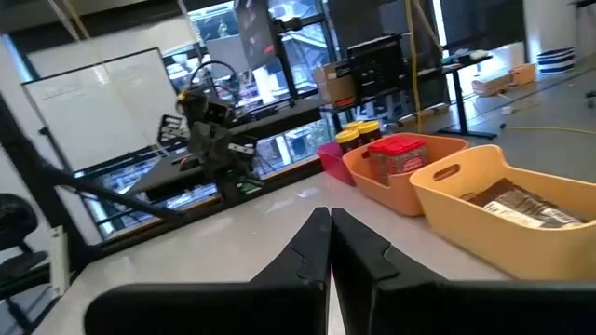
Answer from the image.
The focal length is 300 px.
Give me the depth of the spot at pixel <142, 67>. 2.907 m
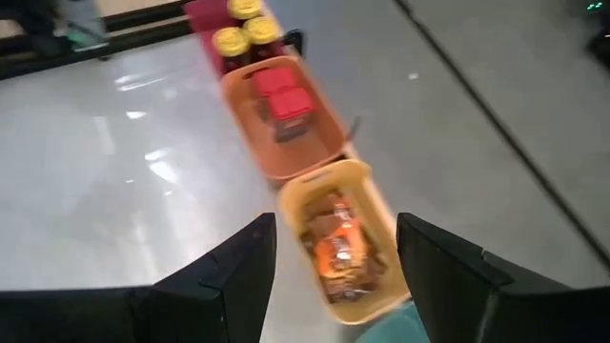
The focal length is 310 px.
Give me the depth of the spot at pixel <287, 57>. 0.521 m
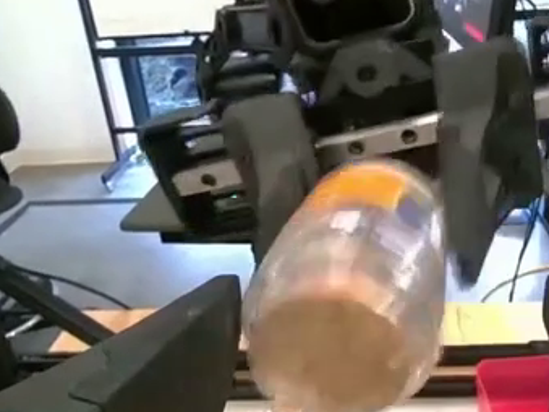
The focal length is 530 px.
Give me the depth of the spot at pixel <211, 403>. 0.091 m
